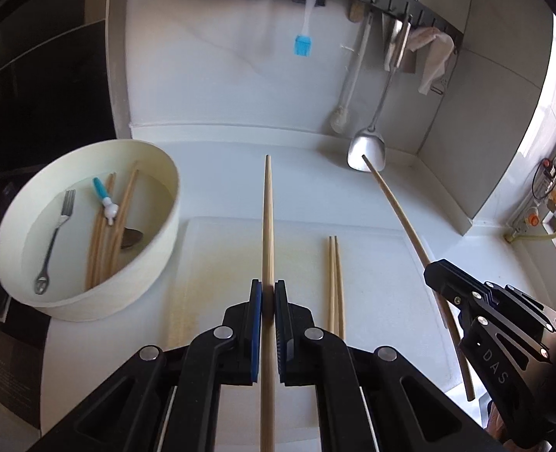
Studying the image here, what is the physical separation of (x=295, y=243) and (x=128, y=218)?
0.23 meters

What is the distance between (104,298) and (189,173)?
0.911ft

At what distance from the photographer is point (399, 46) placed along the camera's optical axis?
0.31 m

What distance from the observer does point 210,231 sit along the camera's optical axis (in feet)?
0.99

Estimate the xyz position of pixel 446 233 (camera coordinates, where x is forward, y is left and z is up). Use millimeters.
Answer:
(421, -365, -16)

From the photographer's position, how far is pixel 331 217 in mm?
377

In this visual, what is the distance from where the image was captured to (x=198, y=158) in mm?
428

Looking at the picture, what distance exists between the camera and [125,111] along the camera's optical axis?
38.2cm

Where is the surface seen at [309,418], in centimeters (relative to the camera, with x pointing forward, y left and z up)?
(16.7, -3.2, -17.9)

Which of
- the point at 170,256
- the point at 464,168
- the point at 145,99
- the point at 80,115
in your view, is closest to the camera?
the point at 170,256

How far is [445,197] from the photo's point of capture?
486 mm

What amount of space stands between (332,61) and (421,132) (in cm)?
32.9

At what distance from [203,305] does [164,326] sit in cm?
4.9

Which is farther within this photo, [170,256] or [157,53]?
[157,53]

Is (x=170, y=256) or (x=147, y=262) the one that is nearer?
(x=147, y=262)

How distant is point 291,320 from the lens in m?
0.09

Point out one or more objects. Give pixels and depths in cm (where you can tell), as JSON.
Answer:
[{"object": "white oval tub", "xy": [144, 278], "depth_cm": 20.7}, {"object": "small blue-and-white utensil", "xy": [103, 197], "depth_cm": 26.4}, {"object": "hanging steel spatula", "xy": [366, 153]}, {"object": "white cutting board", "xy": [229, 263], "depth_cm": 27.4}, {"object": "fork", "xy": [66, 208], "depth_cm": 25.1}]

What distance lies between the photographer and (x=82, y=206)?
267 mm
